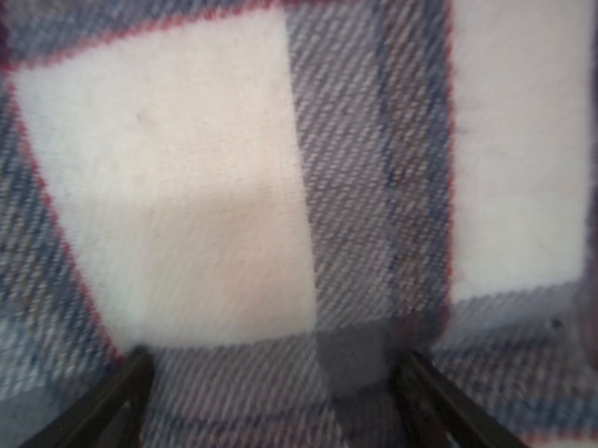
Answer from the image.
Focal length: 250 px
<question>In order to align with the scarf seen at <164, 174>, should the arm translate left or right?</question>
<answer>left</answer>
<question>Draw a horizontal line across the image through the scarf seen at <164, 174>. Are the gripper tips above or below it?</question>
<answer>below</answer>
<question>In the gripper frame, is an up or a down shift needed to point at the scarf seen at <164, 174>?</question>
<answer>up</answer>
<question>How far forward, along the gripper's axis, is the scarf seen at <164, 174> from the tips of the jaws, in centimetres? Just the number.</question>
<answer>1.1</answer>
